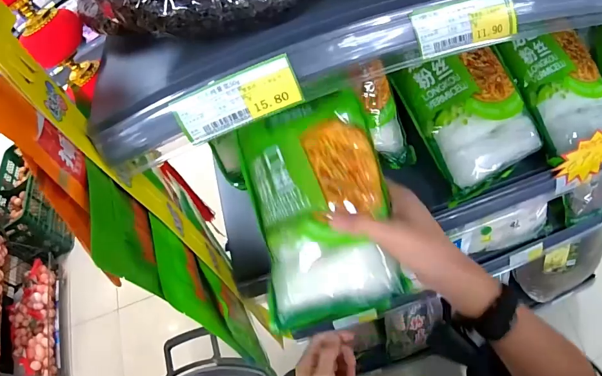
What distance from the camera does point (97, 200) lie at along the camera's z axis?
24.1 centimetres

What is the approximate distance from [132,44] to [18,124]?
0.174 m

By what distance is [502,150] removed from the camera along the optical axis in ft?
1.546

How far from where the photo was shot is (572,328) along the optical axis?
114.3 cm

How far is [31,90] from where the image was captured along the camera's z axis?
0.683 ft

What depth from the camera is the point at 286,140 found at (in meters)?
0.386

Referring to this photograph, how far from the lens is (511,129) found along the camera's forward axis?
1.552 ft

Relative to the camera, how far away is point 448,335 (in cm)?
35.5

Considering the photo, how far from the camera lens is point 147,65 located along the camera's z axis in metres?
0.300

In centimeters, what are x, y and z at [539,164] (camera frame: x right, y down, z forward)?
(33.4, -4.8, 48.3)

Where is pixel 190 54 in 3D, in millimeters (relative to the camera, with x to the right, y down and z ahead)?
(-80, -105, 284)

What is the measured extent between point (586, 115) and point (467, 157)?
0.723ft

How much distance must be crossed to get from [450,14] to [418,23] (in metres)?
0.026

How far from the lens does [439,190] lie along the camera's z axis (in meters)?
0.528

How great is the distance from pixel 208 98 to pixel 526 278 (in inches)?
39.50

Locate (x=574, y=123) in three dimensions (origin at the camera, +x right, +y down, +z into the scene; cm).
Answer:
(38.6, -10.9, 45.6)
